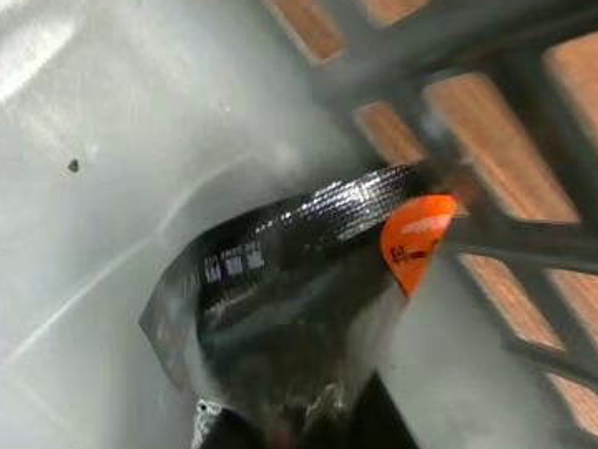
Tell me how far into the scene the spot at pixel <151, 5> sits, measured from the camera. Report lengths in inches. 4.1 in
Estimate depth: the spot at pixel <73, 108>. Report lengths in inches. 4.2 in
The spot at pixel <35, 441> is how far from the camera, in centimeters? 11.2 cm
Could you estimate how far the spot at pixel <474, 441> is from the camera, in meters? 0.140 m
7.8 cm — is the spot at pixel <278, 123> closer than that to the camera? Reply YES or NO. NO
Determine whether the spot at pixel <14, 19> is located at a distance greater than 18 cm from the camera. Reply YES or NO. NO
